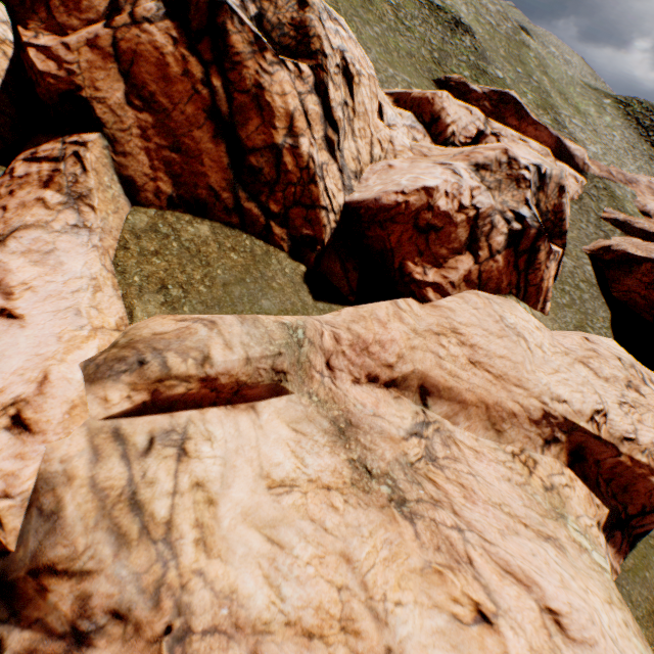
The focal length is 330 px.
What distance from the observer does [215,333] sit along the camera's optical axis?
10.3 meters

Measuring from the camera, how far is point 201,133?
542 inches

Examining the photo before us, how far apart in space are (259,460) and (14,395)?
6041mm

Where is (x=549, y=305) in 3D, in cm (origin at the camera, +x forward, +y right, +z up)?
(2108, 1433, 142)

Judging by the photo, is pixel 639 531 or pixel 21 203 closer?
pixel 21 203

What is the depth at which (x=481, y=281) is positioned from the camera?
17.0 meters

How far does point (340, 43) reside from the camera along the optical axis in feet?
53.4

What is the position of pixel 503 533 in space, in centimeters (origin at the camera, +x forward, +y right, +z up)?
(892, 481, -565)

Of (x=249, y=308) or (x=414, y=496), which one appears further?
(x=249, y=308)

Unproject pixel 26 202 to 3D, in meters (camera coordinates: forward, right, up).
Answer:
(11.10, -10.22, 4.22)

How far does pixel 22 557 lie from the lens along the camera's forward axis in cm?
636

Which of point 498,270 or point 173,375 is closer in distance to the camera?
point 173,375

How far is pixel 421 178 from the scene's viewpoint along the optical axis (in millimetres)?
15320

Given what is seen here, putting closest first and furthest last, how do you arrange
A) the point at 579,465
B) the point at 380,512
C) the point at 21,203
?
the point at 380,512
the point at 21,203
the point at 579,465

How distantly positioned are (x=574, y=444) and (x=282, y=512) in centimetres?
1229

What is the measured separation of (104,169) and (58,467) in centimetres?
1109

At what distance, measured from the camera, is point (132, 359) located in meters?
8.88

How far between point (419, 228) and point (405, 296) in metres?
3.35

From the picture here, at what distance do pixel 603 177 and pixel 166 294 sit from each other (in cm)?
4448

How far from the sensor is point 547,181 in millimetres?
18875

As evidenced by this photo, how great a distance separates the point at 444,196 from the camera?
1536 cm

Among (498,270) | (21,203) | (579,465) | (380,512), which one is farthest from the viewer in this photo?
(498,270)

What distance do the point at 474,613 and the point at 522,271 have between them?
16.6 metres
